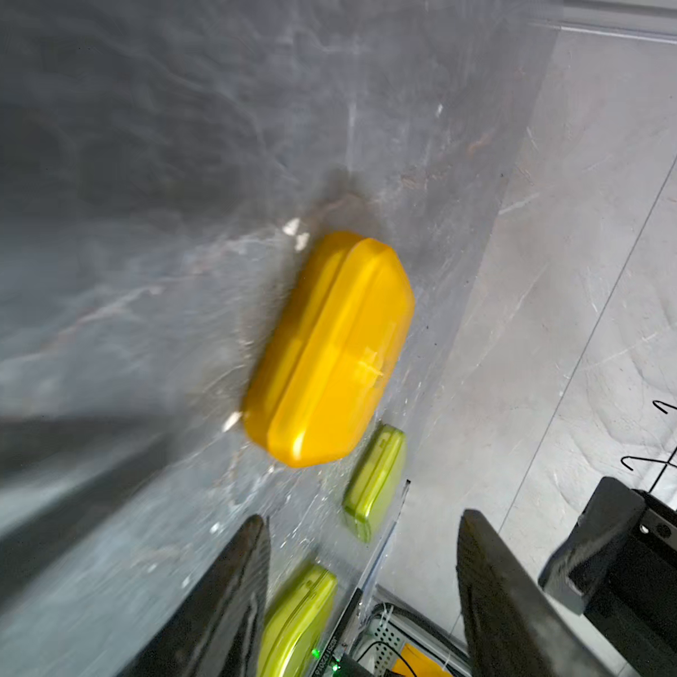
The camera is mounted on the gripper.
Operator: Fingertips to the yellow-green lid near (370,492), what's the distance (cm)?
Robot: The gap between the jaw tips and the yellow-green lid near (370,492) is about 18.5 centimeters.
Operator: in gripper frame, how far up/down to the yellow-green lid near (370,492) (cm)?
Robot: The TCP, moving up or down in gripper coordinates to center on the yellow-green lid near (370,492), needs to go 13.4 centimeters down.
